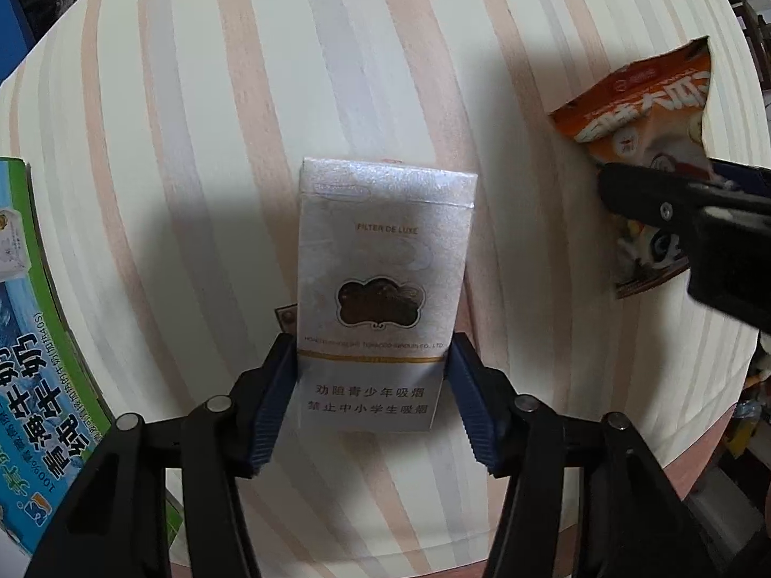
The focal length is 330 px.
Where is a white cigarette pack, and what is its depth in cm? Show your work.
Pixel: (380, 285)
Opposite edges: (298, 292), (457, 302)
Size in the image = sqrt((457 - 298)^2 + (302 - 292)^2) = 159 px
Real size ≈ 5.1 cm
Depth = focal length * real size / size in the image = 330 * 5.1 / 159 = 10.6 cm
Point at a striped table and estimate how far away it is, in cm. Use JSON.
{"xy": [260, 76], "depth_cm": 9.0}
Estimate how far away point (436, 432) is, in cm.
12.2
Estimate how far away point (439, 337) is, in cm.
10.6
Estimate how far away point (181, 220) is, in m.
0.098
